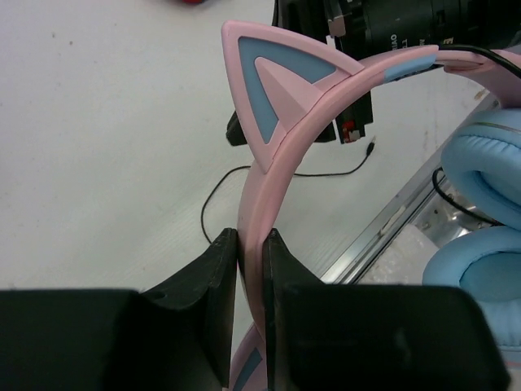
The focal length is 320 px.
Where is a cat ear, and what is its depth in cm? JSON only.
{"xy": [281, 69], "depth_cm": 10.5}
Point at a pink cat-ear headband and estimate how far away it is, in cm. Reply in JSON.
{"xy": [291, 83], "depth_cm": 10.7}
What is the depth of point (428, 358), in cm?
3.0
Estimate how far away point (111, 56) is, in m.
0.457
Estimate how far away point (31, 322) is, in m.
0.032
